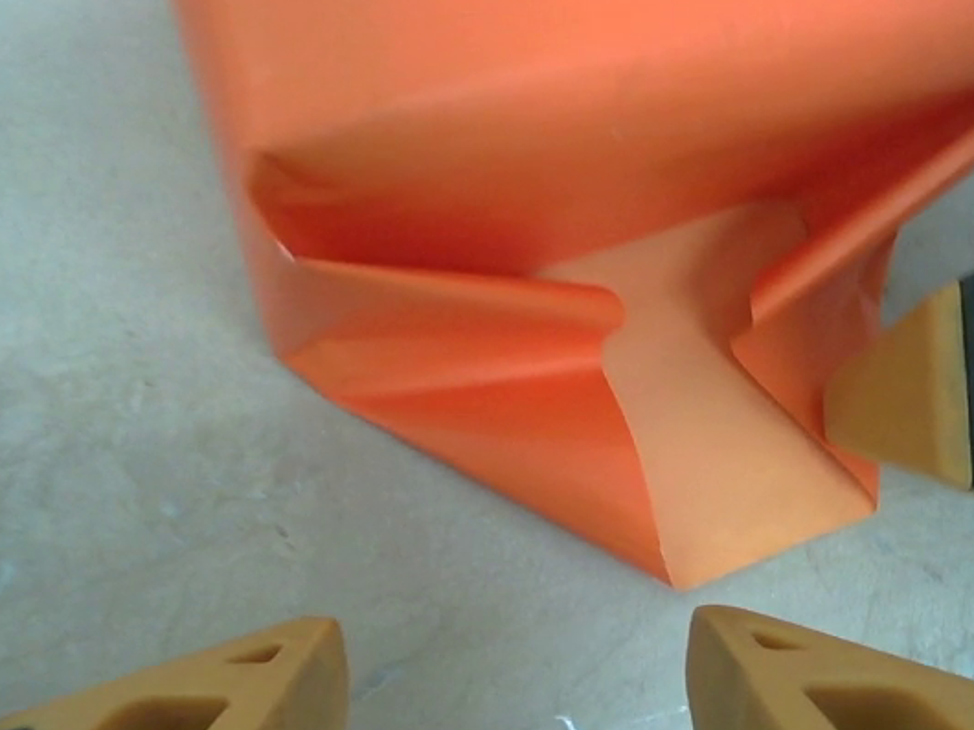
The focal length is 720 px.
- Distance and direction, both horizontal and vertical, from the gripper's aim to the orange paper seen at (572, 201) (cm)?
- Right 1.0 centimeters and up 4.7 centimeters
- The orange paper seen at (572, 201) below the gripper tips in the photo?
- No
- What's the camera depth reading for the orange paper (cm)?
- 11.7 centimeters
